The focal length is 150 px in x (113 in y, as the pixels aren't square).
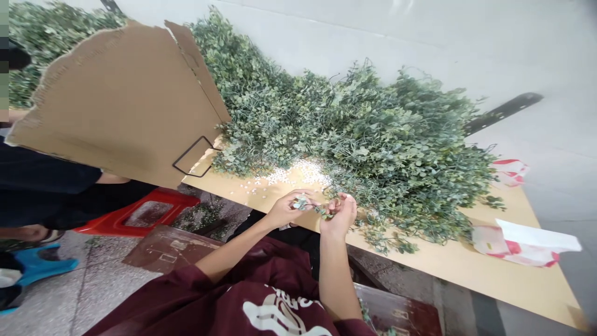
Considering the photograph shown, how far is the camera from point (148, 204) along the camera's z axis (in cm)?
119.1

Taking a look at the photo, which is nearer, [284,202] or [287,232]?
[284,202]

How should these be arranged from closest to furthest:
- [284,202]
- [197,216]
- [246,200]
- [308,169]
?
[284,202] → [246,200] → [308,169] → [197,216]

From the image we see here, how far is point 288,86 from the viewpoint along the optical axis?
0.546 meters

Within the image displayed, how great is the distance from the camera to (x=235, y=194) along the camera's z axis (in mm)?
446

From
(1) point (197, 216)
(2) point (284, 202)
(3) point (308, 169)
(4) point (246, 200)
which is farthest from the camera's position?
(1) point (197, 216)

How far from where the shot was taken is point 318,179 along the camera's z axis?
0.499 m

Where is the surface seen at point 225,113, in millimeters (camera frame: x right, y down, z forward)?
(-220, -240, 488)

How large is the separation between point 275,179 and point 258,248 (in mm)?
293

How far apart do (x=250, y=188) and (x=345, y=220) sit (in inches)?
11.54

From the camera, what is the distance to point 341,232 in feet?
1.065

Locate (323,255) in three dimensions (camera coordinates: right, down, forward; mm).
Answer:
(72, 259, 331)

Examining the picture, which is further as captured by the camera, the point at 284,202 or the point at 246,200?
the point at 246,200

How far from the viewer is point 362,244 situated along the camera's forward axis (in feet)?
1.331

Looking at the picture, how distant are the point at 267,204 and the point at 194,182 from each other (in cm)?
24.9

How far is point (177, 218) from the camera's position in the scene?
3.625 ft

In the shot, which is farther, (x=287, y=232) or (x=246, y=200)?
(x=287, y=232)

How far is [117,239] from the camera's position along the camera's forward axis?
3.370ft

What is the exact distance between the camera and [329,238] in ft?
1.084

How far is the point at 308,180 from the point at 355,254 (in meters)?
0.990

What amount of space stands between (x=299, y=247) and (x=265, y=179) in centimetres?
31.7

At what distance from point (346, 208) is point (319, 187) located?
15.2 centimetres

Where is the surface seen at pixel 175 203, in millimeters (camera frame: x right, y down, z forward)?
(-750, 295, 947)
